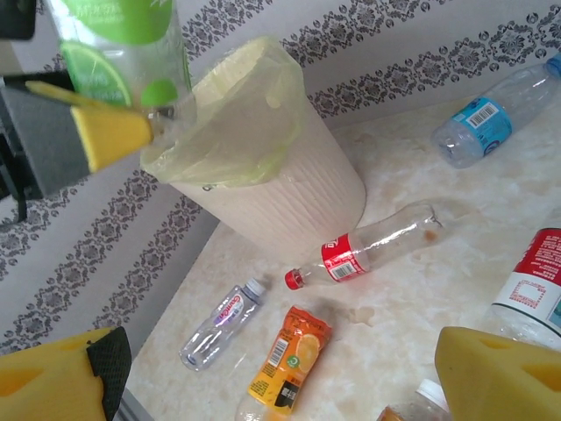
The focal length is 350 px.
Prompt: Estimate the distance between the camera and the blue-labelled bottle at <478, 127>. Round it.
Response: ~18 in

Prompt: I'd like to know the distance between the blue-labelled bottle at <478, 127> and the point at <511, 60>. Round it.
Response: ~6 in

Prompt: For this image, determine the depth of the point at <34, 120>. Round it.
Response: ~7 in

Prompt: Roughly how far is the point at <338, 246> from the point at <278, 265> in the actual scene? Round it.
Response: ~8 in

